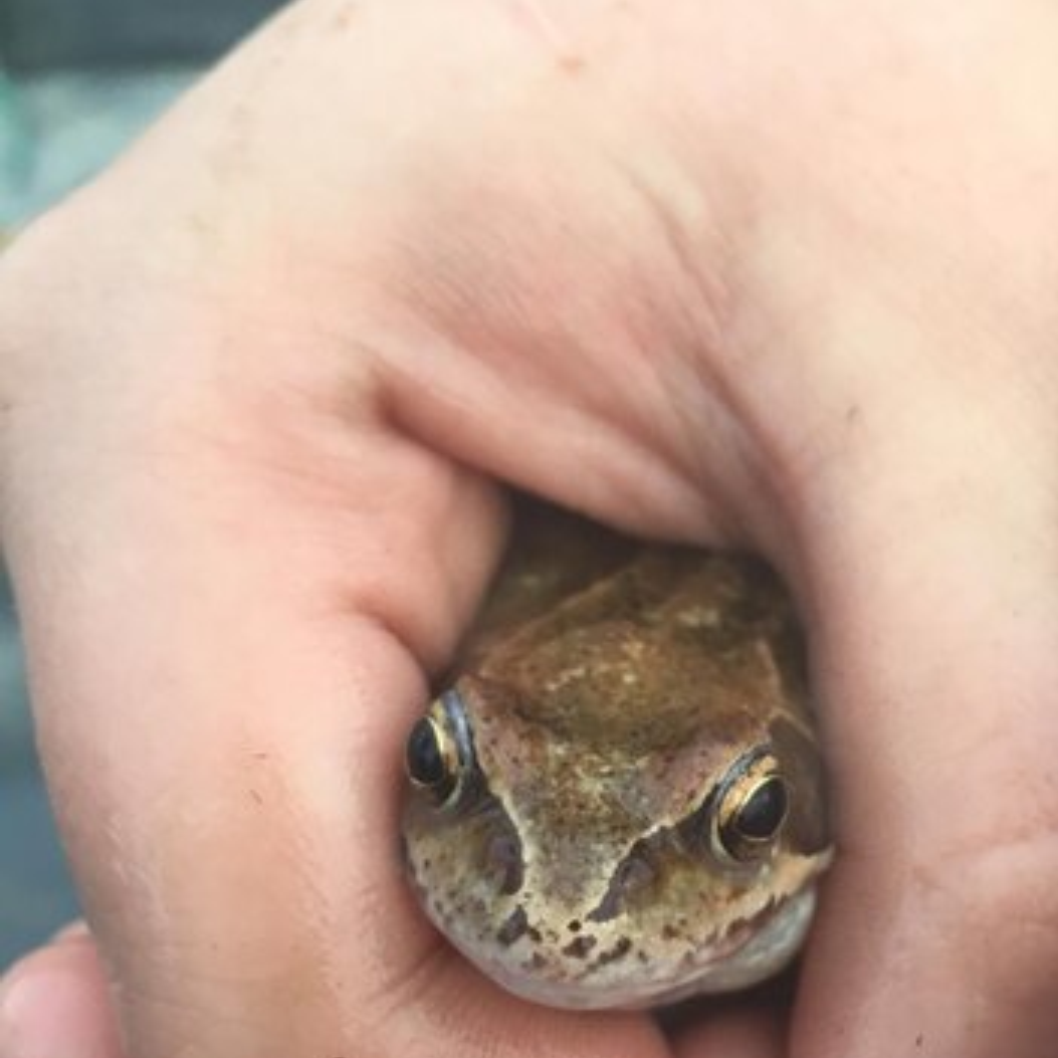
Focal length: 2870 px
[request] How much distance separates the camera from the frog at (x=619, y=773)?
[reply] 15.8 centimetres
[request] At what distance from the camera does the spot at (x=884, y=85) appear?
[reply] 15.6 centimetres
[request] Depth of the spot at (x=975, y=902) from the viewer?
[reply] 14.4 centimetres
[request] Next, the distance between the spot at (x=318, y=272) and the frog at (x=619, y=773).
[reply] 3.2 centimetres
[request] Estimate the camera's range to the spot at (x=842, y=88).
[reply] 15.6 centimetres
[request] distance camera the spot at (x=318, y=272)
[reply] 15.6 centimetres
